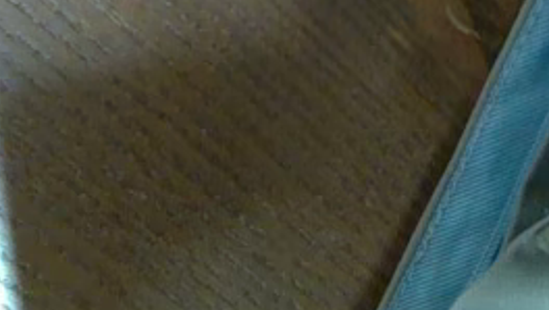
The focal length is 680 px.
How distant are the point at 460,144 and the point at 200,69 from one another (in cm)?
5.3

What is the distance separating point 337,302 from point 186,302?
30 mm

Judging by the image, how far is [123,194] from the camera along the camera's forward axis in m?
0.126

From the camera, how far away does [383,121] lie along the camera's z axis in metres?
0.132

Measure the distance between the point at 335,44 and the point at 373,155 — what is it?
22 mm

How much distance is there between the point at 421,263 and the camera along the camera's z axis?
13.6 centimetres

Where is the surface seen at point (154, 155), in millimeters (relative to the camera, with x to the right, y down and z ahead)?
(-21, 0, 126)

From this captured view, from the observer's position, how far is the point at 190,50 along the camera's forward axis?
0.125 m

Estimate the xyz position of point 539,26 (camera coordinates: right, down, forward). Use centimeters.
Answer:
(5.3, -2.6, 13.2)

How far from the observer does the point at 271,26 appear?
126mm

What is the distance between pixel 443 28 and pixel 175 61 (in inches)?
2.00

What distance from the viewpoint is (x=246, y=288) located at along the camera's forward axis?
0.133 meters

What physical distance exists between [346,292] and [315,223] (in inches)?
0.64

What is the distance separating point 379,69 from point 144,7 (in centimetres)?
4.3

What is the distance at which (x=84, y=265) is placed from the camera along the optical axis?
0.417ft

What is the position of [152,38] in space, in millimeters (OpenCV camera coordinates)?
(-20, -20, 123)

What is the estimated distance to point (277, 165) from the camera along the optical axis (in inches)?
5.12

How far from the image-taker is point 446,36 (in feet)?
0.431
